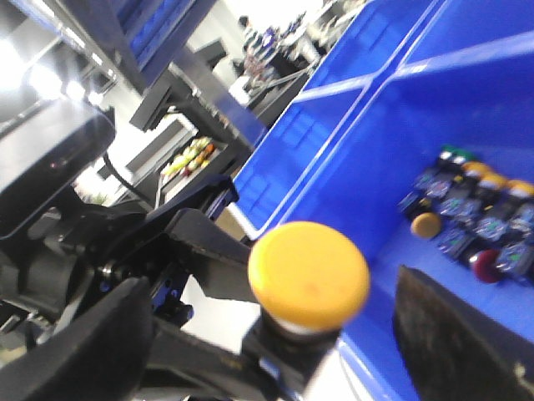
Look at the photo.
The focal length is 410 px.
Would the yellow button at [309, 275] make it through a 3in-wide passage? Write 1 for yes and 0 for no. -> 1
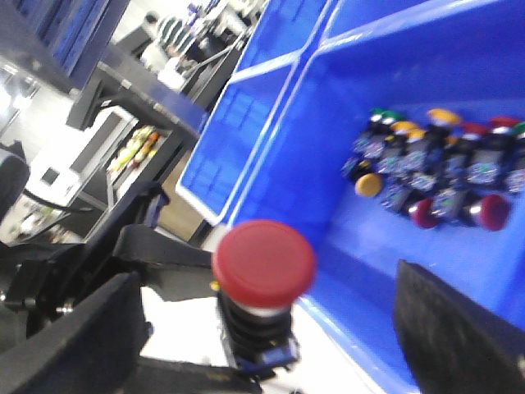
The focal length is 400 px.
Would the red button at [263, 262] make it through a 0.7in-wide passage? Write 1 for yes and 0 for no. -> 0
